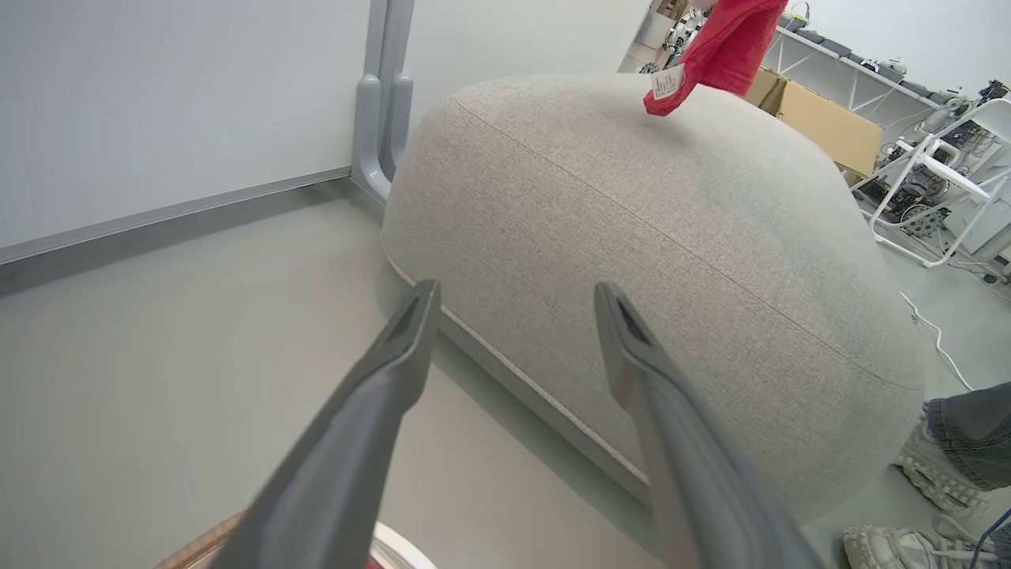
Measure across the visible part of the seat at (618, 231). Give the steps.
True size ≈ 51.6 cm
Opposite edges: (455, 93), (890, 461)
Apparent size = √((890 − 455)² + (461 − 93)²) = 570 px
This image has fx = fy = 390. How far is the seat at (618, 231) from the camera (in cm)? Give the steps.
Depth = focal length × true size / apparent size = 390 × 51.6 / 570 = 35.3 cm
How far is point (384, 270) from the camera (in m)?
0.638
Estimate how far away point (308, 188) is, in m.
0.721
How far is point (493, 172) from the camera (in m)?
0.371
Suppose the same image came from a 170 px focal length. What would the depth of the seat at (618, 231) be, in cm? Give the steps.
Depth = focal length × true size / apparent size = 170 × 51.6 / 570 = 15.4 cm
